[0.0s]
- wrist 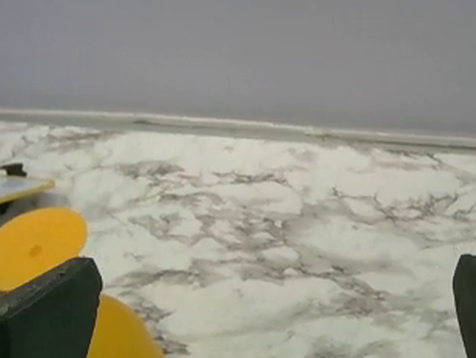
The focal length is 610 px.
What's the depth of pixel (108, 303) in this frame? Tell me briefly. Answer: Estimated at 47.4 centimetres.
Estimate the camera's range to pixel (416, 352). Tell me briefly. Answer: 55.6 centimetres, roughly.
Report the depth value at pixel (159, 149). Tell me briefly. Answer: About 86.1 centimetres from the camera.
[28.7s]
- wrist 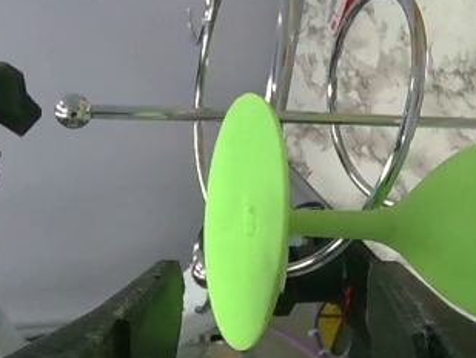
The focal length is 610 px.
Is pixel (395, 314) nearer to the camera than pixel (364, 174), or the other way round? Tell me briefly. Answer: Closer: pixel (395, 314)
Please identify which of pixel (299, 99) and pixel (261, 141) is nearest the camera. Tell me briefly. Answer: Looks like pixel (261, 141).
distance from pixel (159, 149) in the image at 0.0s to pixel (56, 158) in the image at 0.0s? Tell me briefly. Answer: Straight line: 15.3 centimetres.
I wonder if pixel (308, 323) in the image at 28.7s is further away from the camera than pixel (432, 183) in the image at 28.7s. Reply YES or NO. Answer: YES
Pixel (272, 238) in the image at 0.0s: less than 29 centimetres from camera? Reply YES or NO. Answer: NO
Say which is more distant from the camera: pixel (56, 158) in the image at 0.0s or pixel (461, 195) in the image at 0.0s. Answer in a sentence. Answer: Pixel (56, 158) in the image at 0.0s sits farther back.
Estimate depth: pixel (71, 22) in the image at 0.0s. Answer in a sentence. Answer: It's roughly 85.4 centimetres from the lens.
